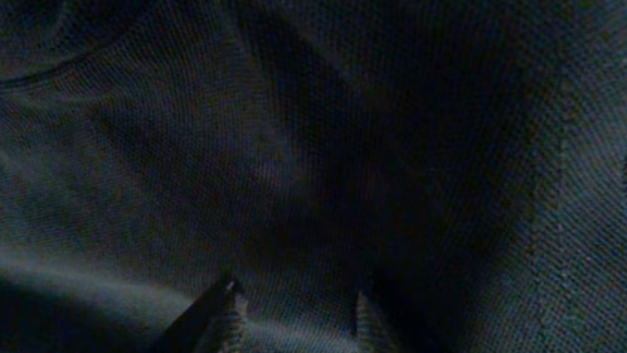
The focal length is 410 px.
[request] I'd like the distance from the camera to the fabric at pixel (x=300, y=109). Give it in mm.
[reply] Approximately 63 millimeters.
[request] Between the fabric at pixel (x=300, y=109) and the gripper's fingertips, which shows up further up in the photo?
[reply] The fabric at pixel (x=300, y=109) is further up in the photo.
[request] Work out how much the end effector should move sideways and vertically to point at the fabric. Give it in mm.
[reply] Adjust 1 millimeter to the right and 51 millimeters up.
